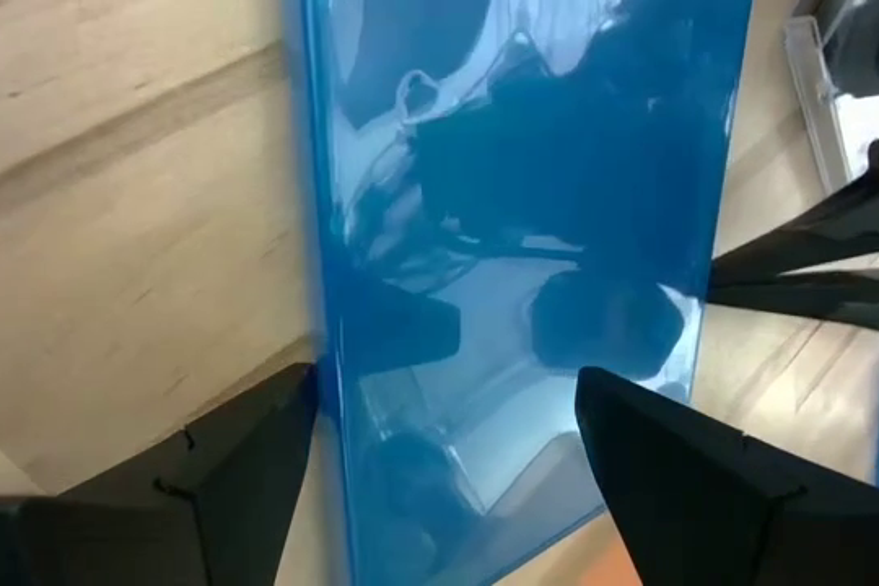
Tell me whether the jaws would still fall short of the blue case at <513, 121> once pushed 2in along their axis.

no

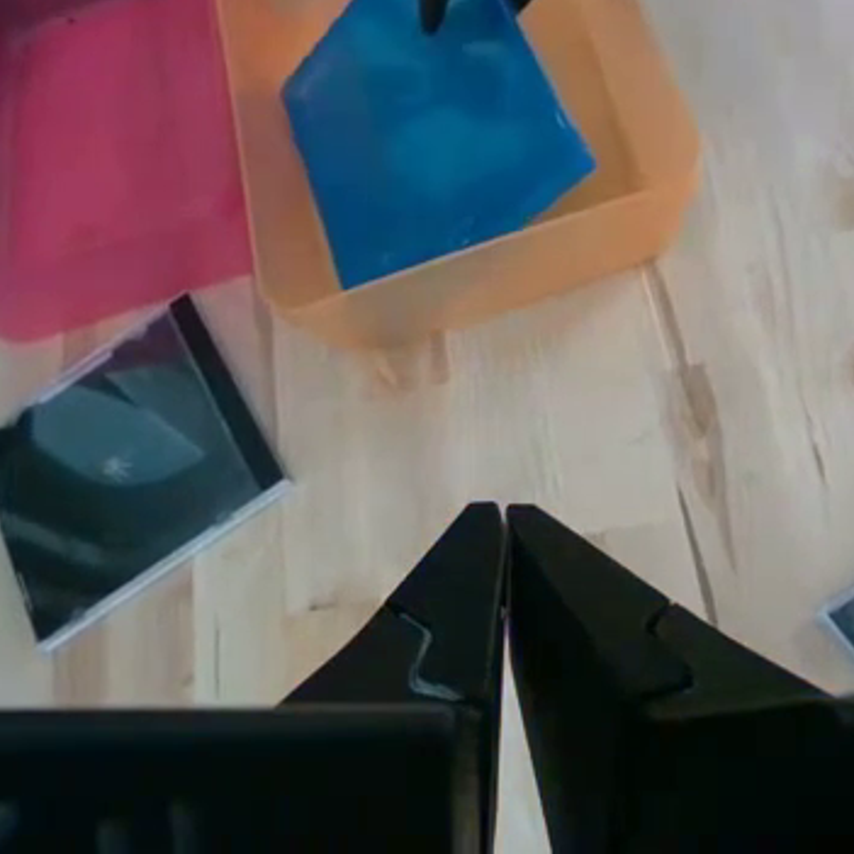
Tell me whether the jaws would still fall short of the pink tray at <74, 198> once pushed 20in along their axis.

no

